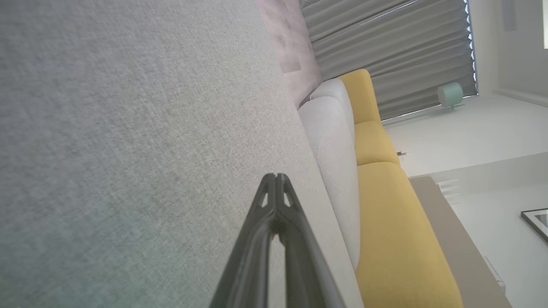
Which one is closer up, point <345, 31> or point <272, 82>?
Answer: point <272, 82>
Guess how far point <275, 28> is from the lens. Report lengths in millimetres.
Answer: 1705
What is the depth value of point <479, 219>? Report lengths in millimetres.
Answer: 1470
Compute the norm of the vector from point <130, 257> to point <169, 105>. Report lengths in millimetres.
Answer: 94
